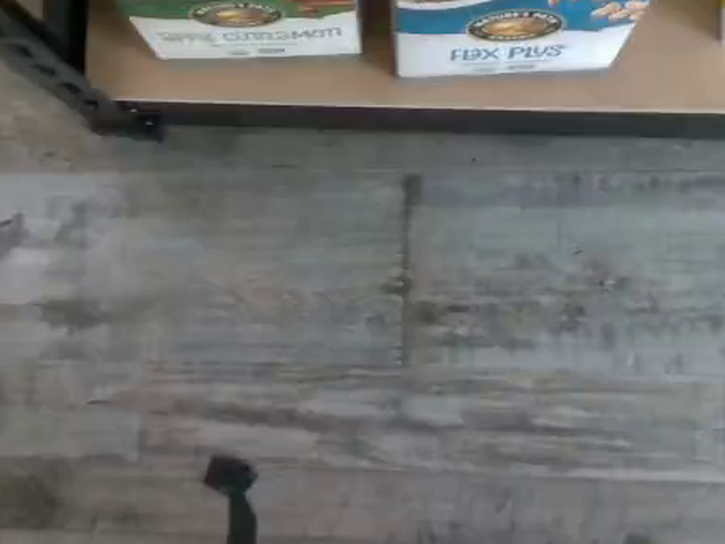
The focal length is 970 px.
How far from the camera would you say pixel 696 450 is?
645 mm

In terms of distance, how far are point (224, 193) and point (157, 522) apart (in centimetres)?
23.0

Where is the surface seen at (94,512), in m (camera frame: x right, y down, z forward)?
(-0.184, 0.165, 0.667)

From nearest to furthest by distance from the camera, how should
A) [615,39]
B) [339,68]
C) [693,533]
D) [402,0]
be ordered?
[402,0], [615,39], [339,68], [693,533]

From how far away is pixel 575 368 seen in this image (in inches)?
25.68

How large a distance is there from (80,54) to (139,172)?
10.7cm

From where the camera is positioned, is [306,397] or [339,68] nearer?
[339,68]

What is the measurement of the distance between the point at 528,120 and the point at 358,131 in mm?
120

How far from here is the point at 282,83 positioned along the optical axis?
1.960 ft

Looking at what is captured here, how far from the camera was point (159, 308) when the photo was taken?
67.4 cm

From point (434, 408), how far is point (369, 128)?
0.638 ft

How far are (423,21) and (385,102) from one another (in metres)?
0.099

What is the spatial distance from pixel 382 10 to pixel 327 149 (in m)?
0.115

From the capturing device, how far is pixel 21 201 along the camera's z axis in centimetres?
68.5

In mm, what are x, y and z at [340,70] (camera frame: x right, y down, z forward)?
(-13, -123, 596)

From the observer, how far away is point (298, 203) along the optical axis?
26.48 inches

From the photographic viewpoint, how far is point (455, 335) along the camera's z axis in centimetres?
65.9

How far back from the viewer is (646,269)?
0.655 m

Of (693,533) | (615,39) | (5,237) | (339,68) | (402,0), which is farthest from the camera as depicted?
(5,237)

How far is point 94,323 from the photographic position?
2.217 feet

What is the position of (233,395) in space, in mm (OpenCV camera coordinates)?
(-88, 85, 666)

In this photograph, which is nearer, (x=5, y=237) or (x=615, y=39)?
(x=615, y=39)

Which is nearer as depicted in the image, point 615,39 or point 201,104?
point 615,39
